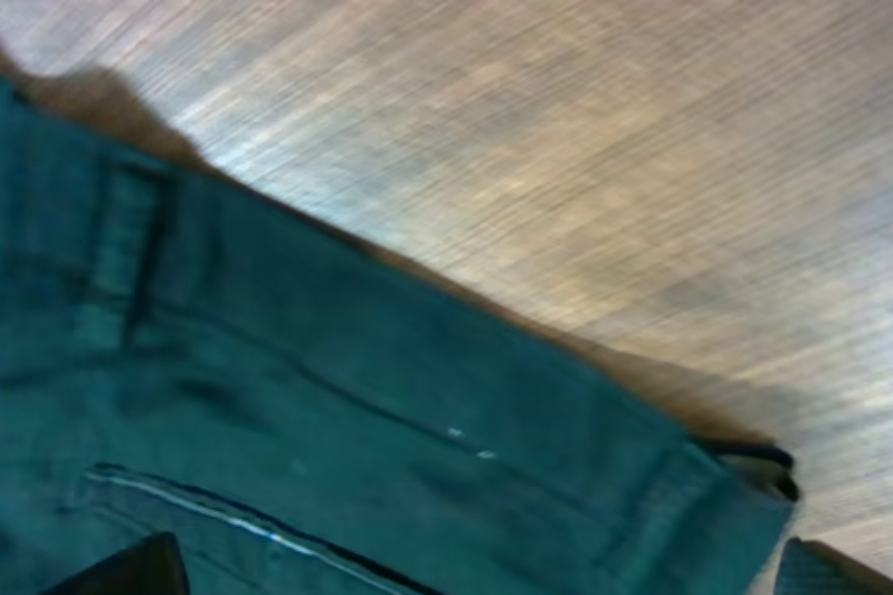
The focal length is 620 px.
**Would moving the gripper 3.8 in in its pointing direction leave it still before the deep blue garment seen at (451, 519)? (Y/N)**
N

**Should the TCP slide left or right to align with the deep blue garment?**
left

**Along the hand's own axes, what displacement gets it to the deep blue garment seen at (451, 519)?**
left: 0.5 in, down: 2.1 in, forward: 2.8 in

